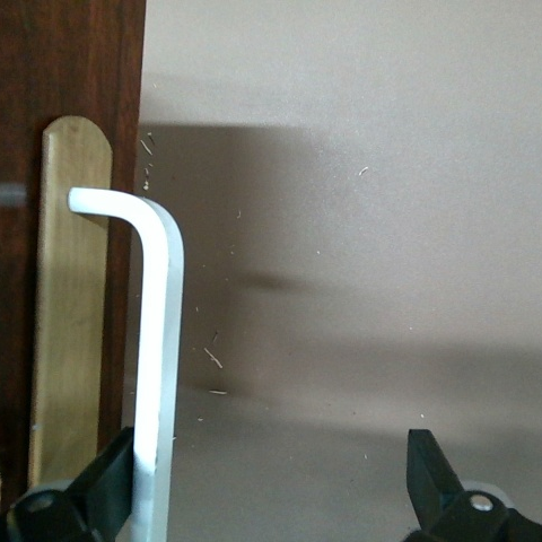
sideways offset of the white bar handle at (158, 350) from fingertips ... Left: 3.3 centimeters
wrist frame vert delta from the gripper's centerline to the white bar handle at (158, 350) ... Up: 4.4 centimeters
